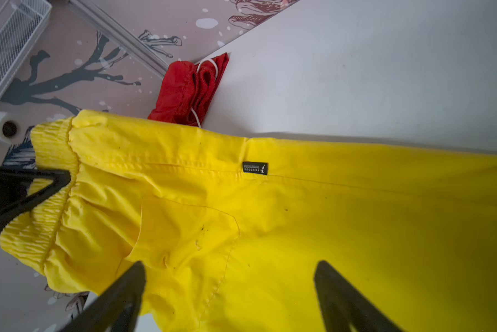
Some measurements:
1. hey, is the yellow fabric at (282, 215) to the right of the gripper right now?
Yes
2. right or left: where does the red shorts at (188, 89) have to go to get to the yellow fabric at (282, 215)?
right
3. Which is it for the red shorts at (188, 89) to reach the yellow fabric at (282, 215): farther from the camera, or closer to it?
closer
